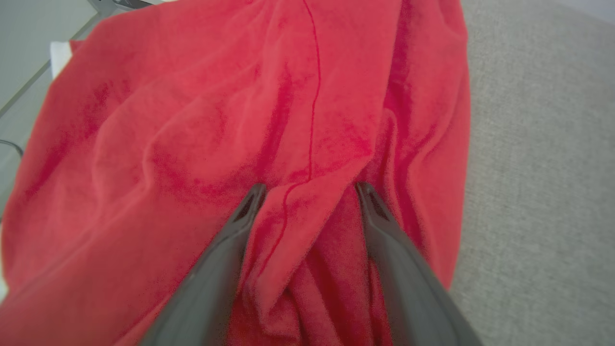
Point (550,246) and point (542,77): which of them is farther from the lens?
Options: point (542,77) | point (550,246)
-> point (542,77)
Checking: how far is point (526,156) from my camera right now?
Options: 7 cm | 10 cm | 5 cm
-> 10 cm
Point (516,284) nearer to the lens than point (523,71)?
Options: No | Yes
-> Yes
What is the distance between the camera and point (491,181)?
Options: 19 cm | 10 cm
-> 10 cm
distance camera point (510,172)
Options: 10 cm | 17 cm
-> 10 cm
